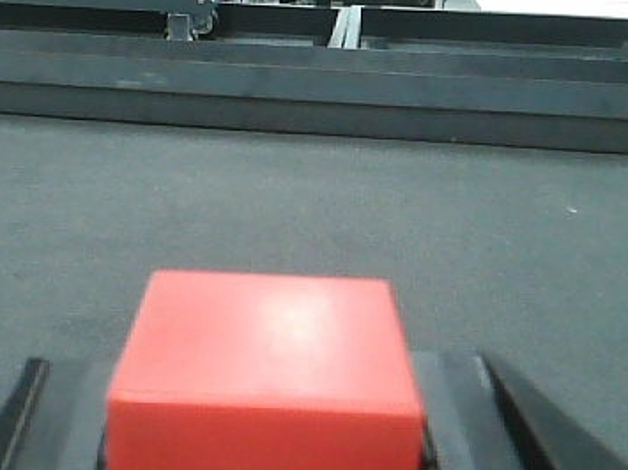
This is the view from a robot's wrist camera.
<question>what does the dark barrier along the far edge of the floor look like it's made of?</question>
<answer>Dark painted metal, it seems</answer>
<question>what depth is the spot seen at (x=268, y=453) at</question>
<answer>~3.5 inches</answer>
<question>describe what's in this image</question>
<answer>A shiny red block sits between dark gripper fingers at the bottom of the view, above a plain dark grey surface with a long dark rail across the back.</answer>
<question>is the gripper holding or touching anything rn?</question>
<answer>It looks like a red block is held between the gripper's dark fingers.</answer>
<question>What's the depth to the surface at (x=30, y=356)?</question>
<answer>~22.2 inches</answer>
